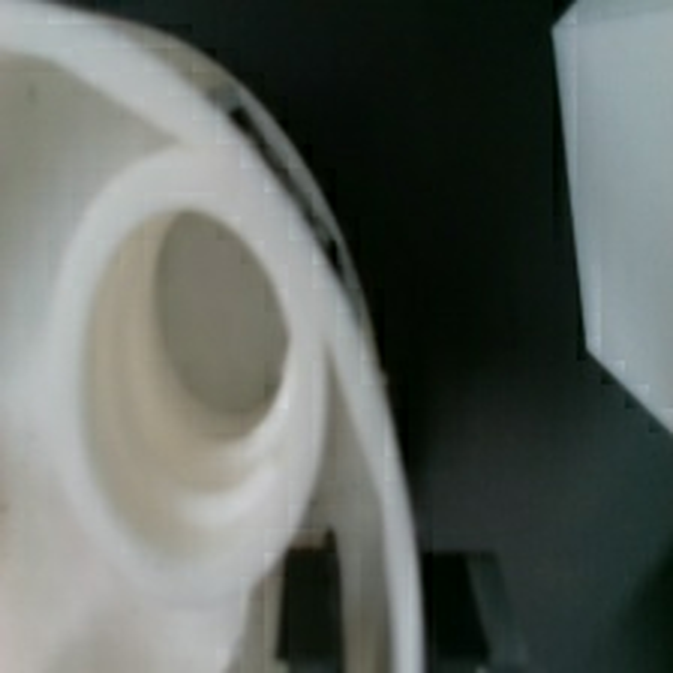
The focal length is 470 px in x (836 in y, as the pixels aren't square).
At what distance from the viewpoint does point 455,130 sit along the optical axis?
0.08m

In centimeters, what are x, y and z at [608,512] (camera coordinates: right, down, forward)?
(5.5, 2.1, 9.9)

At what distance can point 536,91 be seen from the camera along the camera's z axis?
0.274ft

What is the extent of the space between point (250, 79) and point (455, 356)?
4.7 cm

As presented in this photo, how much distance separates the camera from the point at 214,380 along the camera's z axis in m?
0.07

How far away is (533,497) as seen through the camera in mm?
97

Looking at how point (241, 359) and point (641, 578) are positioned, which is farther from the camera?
point (641, 578)

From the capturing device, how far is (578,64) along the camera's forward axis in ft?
0.27

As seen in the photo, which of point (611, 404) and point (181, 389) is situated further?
point (611, 404)

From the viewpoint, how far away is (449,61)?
8.2cm

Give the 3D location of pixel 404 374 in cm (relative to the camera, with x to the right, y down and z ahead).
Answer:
(1.2, 0.5, 9.0)

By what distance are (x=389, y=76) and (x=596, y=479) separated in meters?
0.06

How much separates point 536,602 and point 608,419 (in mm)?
26

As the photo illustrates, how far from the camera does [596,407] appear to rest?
94 millimetres

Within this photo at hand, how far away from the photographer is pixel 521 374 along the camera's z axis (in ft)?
0.30

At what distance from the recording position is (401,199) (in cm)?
8.5

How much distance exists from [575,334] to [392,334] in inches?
1.40

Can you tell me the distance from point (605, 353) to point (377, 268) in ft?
0.14

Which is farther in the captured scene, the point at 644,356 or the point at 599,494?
the point at 599,494

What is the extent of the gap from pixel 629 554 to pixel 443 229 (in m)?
0.06

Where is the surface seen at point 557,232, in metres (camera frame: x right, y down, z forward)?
(0.040, -0.010, 0.088)
